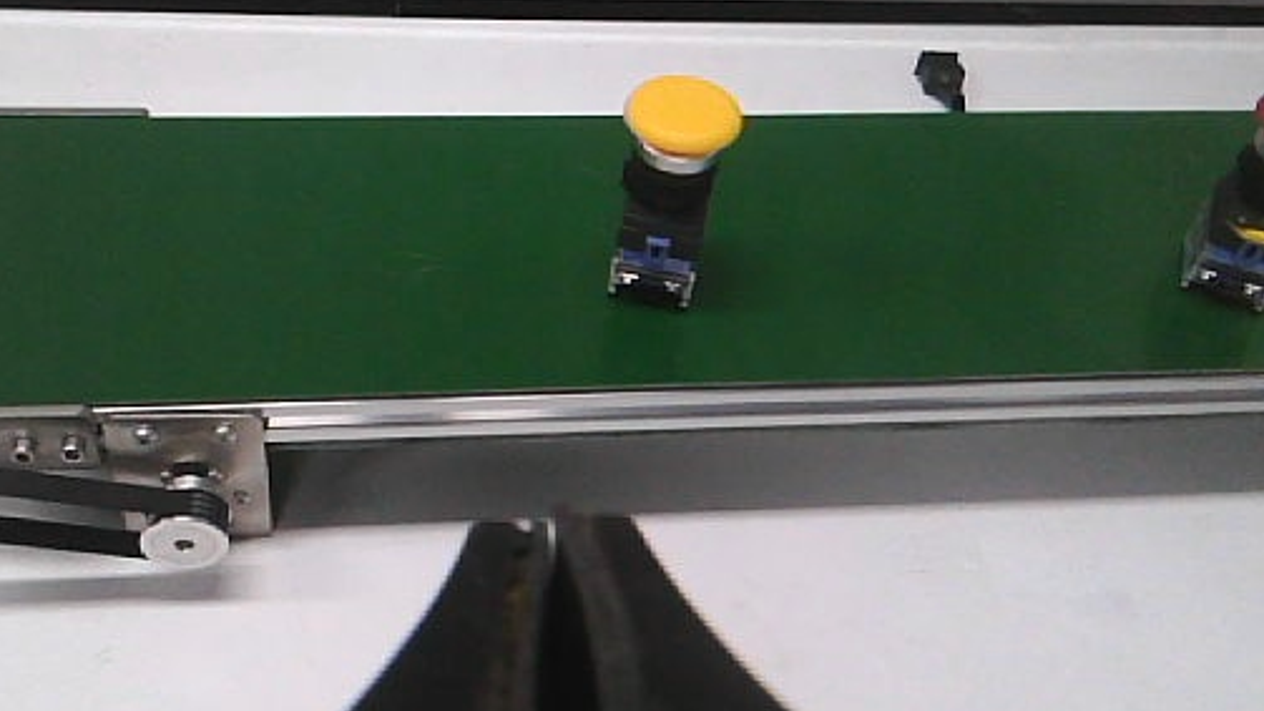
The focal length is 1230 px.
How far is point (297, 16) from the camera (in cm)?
66.7
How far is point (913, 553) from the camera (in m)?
0.453
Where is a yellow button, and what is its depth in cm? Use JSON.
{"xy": [679, 114], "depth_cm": 39.4}
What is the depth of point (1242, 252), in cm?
43.8
